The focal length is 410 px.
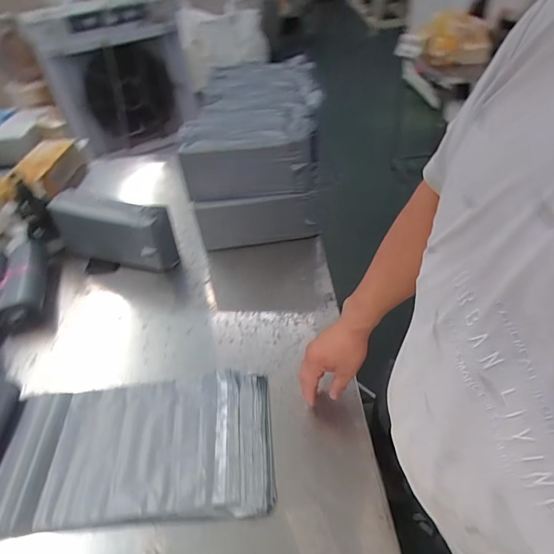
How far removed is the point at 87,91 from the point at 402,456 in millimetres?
2284

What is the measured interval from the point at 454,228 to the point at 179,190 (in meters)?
1.24

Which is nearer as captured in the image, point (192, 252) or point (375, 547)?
point (375, 547)

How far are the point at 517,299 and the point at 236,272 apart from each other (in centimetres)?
89.8

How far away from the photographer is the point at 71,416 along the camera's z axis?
28.38 inches

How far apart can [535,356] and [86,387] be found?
2.466 feet

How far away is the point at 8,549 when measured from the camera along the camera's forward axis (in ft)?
1.95

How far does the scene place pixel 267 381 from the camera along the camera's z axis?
74.1 cm

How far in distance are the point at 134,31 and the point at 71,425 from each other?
2.45 m

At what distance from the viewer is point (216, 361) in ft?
2.51

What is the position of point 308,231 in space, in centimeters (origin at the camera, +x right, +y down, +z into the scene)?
(8.1, -11.9, 106.6)

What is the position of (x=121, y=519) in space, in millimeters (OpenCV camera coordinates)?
(-226, 351, 589)

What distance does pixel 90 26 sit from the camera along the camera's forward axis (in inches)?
83.26

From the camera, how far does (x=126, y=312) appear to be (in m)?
0.94

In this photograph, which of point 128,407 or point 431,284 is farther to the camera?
point 128,407

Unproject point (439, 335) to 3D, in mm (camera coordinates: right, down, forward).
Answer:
(129, 46, 322)

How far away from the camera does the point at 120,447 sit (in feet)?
2.21

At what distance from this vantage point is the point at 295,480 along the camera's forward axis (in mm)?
619

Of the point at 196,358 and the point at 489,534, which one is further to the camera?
the point at 196,358

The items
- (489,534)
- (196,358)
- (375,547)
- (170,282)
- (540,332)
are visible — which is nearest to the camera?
(540,332)

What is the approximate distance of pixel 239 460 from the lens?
63.2cm

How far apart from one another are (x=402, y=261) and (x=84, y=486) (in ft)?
1.93

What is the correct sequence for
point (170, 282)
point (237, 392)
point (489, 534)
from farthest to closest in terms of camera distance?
point (170, 282)
point (237, 392)
point (489, 534)
